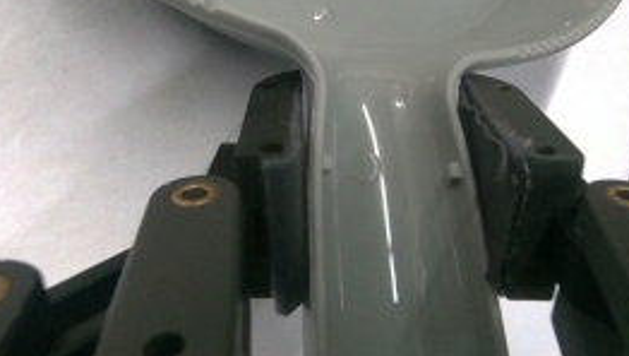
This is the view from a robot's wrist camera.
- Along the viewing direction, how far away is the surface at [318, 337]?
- Approximately 8.0 centimetres
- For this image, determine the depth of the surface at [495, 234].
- Approximately 8.5 centimetres
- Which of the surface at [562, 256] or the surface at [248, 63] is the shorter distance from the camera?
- The surface at [562, 256]
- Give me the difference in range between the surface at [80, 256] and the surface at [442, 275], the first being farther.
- Approximately 2.5 centimetres
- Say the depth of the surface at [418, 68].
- Approximately 10.9 centimetres
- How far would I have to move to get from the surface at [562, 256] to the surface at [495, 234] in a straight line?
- Approximately 1.1 centimetres
